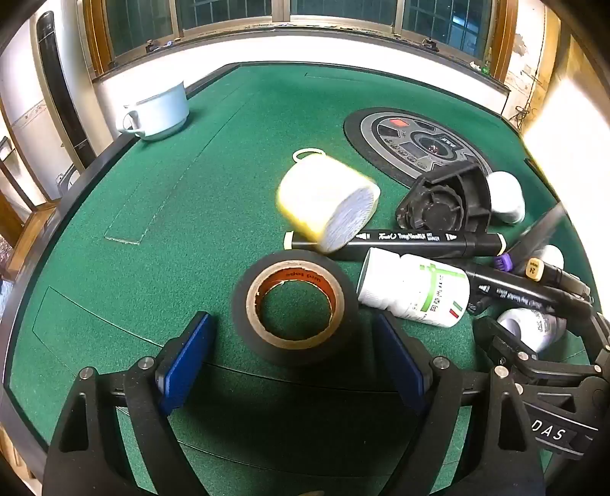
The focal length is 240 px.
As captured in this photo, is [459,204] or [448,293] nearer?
[448,293]

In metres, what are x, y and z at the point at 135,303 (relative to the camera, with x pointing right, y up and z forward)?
(-0.100, -0.033, 0.122)

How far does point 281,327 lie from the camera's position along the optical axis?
0.118m

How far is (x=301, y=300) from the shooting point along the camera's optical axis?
12.6cm

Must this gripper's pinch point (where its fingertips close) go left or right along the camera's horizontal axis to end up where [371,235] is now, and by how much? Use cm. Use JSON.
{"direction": "right", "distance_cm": 4.4}

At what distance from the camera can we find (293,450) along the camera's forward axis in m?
0.081

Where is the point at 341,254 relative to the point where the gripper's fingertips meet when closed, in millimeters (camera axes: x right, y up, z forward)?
(28, 33, 3)

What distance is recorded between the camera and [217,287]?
0.130 metres

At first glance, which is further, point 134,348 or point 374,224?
point 374,224

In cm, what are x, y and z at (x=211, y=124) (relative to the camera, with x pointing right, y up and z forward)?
(-10.2, 15.9, 25.2)

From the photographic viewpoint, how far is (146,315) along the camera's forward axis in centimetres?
11.8

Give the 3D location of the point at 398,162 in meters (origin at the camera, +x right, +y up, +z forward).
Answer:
(0.104, 0.087, 0.203)

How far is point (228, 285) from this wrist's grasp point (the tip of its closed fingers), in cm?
4.0

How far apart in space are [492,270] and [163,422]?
6.87 inches

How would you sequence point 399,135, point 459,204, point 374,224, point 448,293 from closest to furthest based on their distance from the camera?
point 448,293, point 459,204, point 374,224, point 399,135

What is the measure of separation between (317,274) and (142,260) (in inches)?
4.73

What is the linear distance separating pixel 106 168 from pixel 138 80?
1.424 meters

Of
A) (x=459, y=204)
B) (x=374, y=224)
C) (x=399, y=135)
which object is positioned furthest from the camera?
(x=399, y=135)

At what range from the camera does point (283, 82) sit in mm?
360

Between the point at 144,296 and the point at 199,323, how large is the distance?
56 millimetres

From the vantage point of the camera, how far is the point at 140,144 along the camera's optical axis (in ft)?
0.784

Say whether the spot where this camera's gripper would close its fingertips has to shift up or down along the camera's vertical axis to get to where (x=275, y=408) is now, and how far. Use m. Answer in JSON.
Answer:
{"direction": "down", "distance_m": 0.040}

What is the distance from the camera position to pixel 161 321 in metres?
0.117

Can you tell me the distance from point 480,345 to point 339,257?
0.108 metres

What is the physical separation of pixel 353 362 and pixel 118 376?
0.108 m

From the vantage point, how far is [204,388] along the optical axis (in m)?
0.098

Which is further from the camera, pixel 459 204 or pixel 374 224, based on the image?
pixel 374 224
